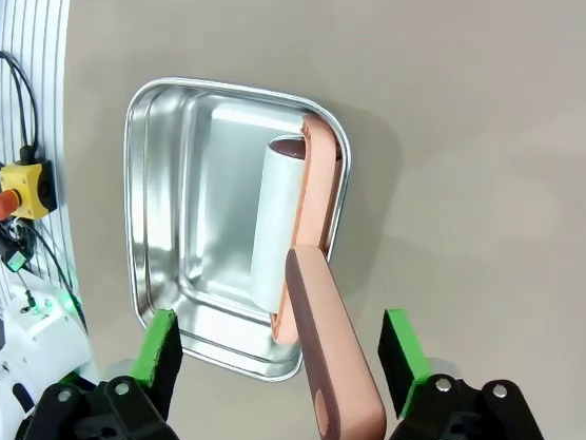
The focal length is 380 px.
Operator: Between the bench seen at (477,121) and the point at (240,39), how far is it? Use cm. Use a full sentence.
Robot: The real-world distance between the point at (240,39) and the bench seen at (477,121) is approximately 15.5 centimeters.
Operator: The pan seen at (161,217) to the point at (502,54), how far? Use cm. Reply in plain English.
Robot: Straight-line distance, the pan seen at (161,217) to the point at (502,54): 24.6 centimeters.
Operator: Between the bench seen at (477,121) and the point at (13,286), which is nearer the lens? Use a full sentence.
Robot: In this photo, of the point at (13,286) and the bench seen at (477,121), the one closer to the camera is the bench seen at (477,121).
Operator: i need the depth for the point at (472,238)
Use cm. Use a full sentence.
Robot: The point at (472,238) sits 23.2 centimeters from the camera.
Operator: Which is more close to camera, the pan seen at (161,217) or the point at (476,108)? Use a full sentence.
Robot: Of the two, the pan seen at (161,217) and the point at (476,108), the one nearest the camera is the point at (476,108).
